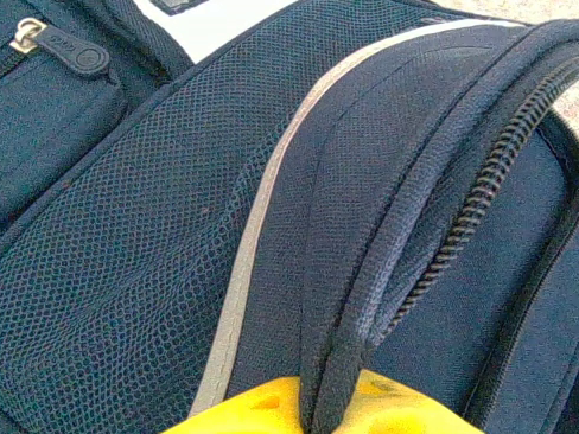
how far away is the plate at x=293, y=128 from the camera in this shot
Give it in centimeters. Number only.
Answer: No plate visible.
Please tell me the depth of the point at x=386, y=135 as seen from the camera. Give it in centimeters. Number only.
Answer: 9.0
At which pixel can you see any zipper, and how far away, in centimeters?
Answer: x=476, y=192, 7.6 cm
